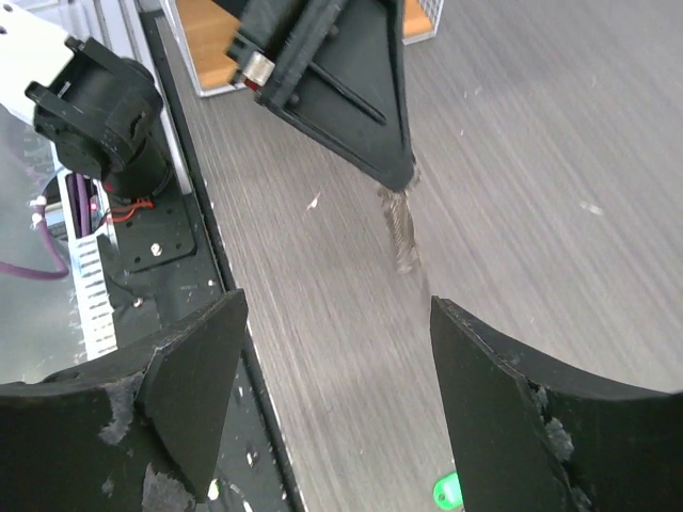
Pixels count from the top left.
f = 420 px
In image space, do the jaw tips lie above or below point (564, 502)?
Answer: above
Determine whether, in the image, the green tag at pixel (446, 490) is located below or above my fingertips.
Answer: below
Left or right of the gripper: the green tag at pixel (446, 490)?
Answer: right
